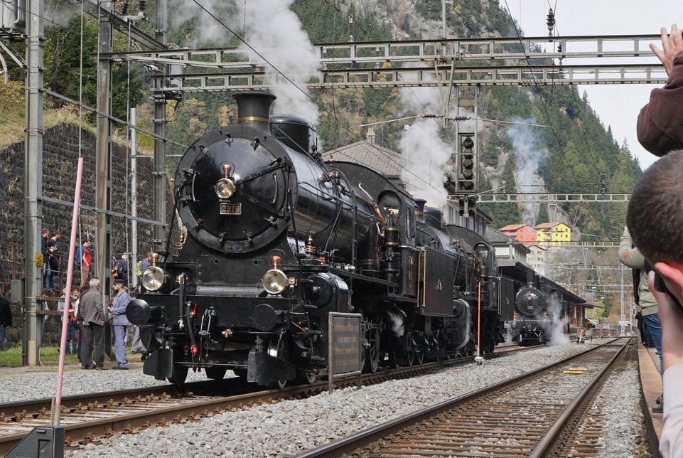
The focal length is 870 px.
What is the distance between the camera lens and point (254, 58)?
21.1 m

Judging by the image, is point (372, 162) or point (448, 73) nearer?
point (448, 73)

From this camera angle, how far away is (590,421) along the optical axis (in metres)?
10.3

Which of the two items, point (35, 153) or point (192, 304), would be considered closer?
point (192, 304)

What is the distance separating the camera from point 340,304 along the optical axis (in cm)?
1200

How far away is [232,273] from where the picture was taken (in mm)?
12097

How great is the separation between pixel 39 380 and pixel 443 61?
12589 mm

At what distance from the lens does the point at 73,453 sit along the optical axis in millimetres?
7058

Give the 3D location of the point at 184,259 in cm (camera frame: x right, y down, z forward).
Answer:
(-222, 43, 1242)

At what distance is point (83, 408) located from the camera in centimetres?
989

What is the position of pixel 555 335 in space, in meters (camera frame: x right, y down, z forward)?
(10.24, 5.09, 41.46)

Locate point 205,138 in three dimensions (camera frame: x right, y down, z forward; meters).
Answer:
(-1.89, -1.26, 12.17)

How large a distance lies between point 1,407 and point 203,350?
3.02 metres

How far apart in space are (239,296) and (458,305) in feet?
39.4

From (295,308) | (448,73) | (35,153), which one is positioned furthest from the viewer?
(448,73)

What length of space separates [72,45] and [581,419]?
27.6 m

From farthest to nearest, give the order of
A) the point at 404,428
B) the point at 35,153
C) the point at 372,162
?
the point at 372,162
the point at 35,153
the point at 404,428

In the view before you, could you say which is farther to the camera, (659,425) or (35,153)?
(35,153)

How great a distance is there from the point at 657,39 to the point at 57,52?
21.0m

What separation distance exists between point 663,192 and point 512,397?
11.4 meters

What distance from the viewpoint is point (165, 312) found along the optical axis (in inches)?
459

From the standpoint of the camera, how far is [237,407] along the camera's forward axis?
10385mm

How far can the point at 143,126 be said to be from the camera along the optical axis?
5019 cm
